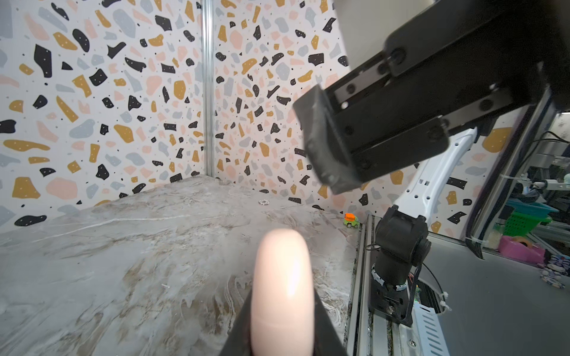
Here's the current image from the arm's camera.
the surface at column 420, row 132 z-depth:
0.115 metres
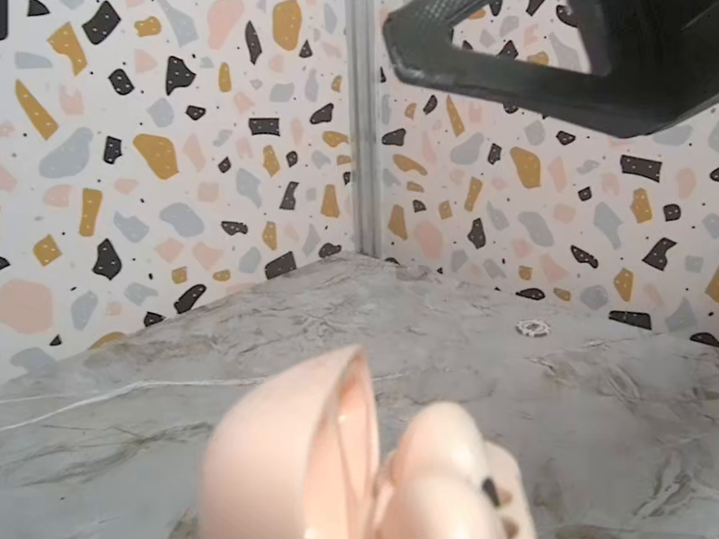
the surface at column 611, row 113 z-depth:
0.158 metres
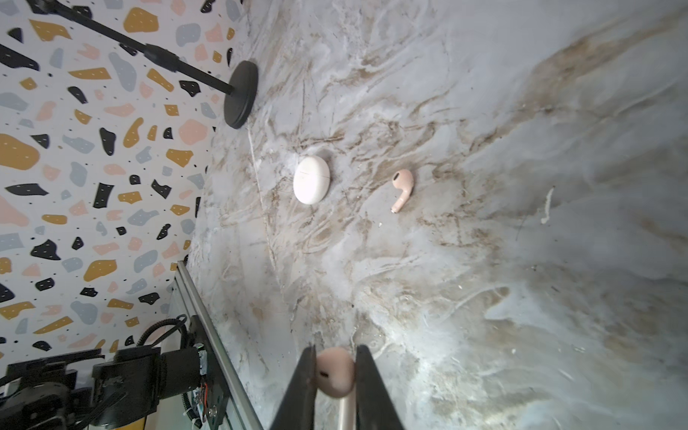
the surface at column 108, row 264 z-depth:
0.561 metres
